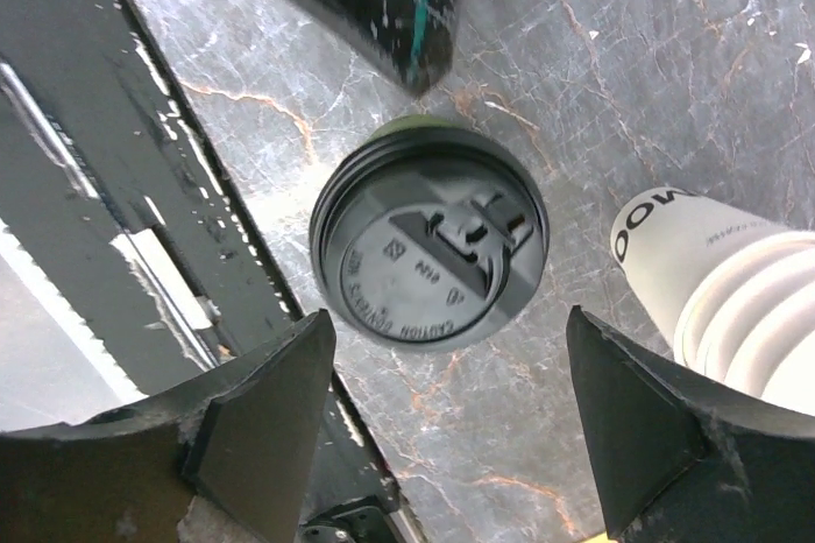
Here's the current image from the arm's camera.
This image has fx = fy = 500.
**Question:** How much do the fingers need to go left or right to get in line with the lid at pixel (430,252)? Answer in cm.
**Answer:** left by 0.7 cm

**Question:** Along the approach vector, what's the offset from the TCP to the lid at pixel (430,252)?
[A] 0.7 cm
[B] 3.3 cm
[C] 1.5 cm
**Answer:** B

